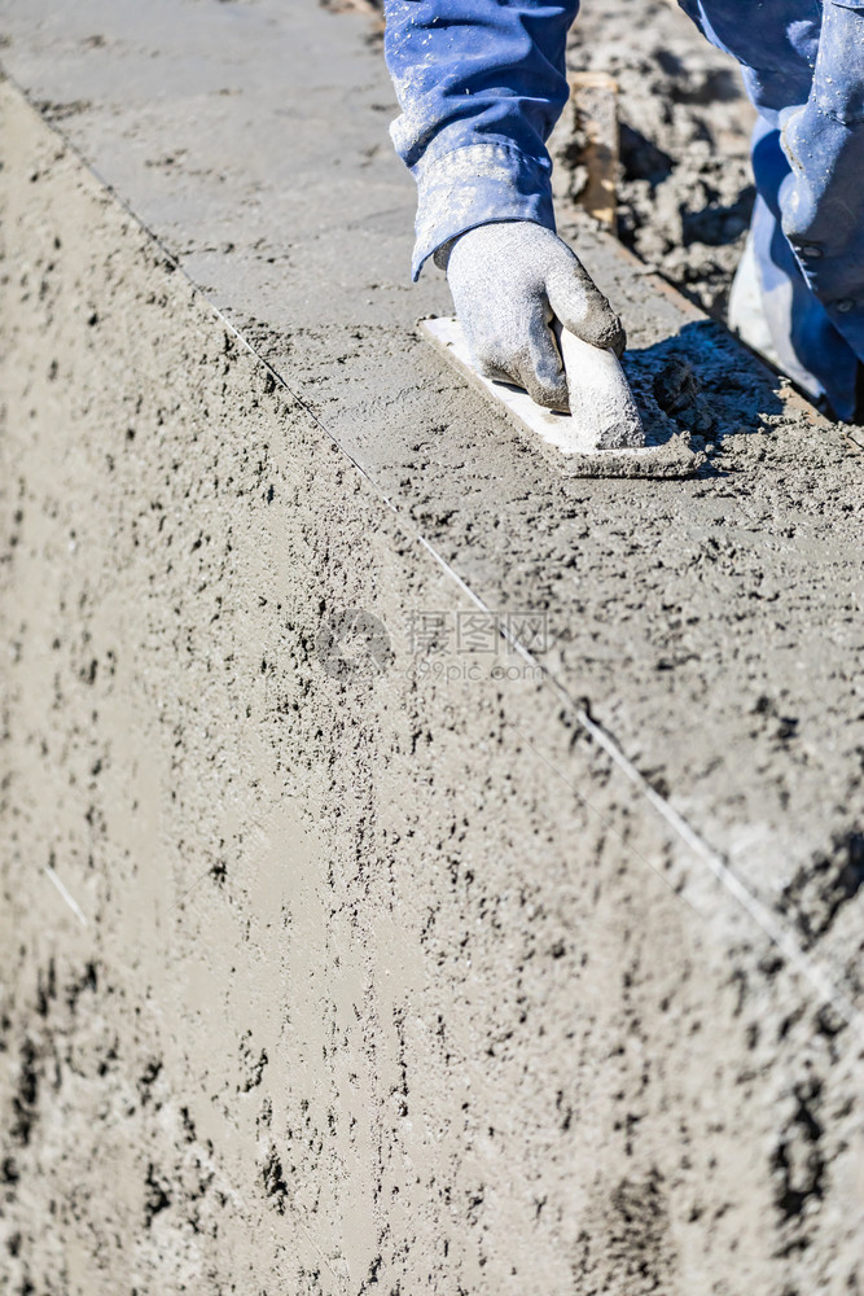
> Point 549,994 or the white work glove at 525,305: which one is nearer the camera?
point 549,994
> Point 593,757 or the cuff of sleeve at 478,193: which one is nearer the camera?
point 593,757
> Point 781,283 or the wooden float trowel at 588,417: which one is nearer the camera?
the wooden float trowel at 588,417
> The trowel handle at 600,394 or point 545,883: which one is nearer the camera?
point 545,883
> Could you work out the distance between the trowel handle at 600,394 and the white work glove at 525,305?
92 mm
